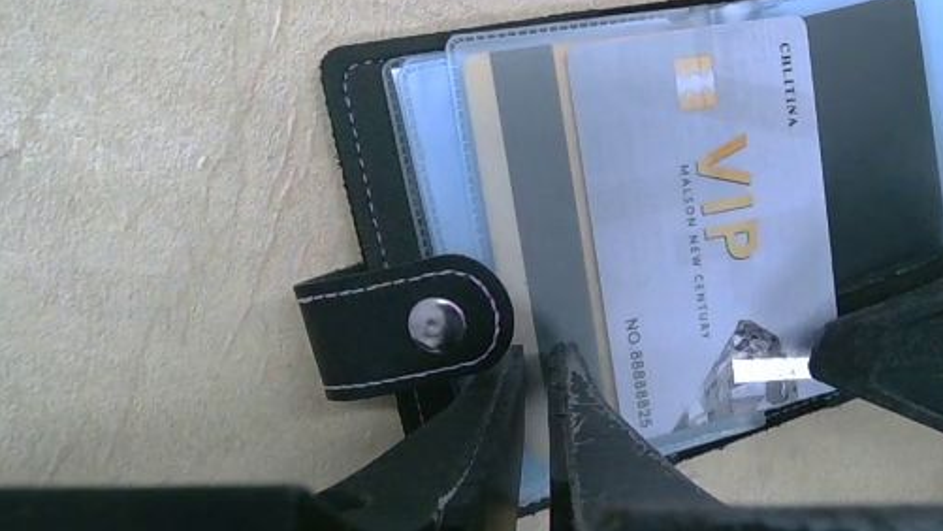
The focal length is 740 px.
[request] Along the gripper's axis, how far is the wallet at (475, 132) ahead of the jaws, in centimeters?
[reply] around 3.0 cm
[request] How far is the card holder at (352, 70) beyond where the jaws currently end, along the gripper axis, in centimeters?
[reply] around 3.5 cm
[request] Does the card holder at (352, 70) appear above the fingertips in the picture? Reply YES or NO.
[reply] YES
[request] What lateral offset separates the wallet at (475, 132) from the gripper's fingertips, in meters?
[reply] left: 0.012 m
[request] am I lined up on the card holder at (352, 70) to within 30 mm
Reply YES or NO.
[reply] NO
